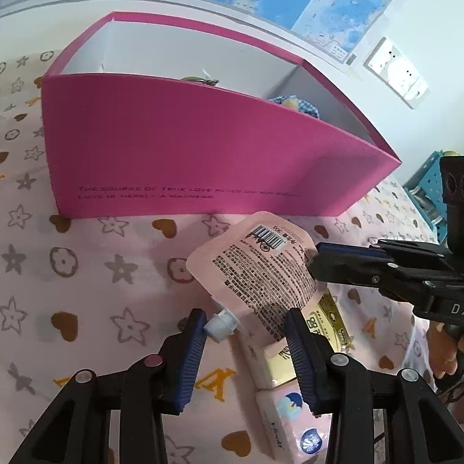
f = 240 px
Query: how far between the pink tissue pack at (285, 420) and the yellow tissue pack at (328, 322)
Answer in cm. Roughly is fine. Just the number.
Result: 7
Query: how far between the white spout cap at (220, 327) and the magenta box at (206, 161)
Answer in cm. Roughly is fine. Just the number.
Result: 9
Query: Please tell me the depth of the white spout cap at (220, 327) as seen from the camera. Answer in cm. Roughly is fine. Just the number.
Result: 11
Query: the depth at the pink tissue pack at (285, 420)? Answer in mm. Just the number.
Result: 106
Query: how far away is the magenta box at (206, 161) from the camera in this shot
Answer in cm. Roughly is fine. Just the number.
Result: 14
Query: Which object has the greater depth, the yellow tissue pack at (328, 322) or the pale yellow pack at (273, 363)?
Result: yellow tissue pack
